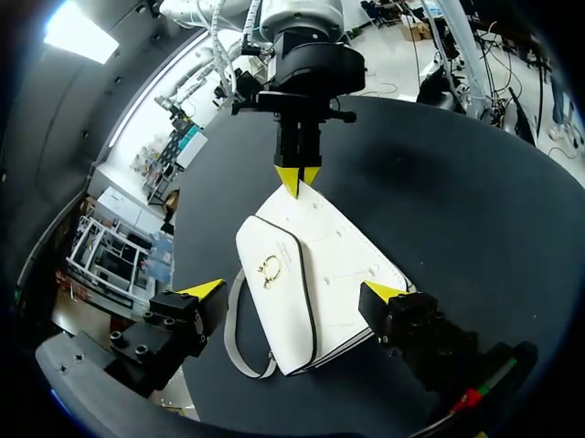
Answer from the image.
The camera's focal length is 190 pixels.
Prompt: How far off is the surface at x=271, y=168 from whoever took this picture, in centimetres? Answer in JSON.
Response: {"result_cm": 41.4}

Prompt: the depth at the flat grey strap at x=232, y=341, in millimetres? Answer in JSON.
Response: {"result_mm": 240}

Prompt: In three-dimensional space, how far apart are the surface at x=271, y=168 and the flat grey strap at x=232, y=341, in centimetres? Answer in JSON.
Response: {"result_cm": 34.7}

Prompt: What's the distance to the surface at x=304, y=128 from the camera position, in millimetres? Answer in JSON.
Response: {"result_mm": 196}

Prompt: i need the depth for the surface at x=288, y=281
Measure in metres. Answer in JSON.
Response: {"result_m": 0.173}

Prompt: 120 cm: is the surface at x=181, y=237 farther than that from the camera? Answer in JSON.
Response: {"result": false}

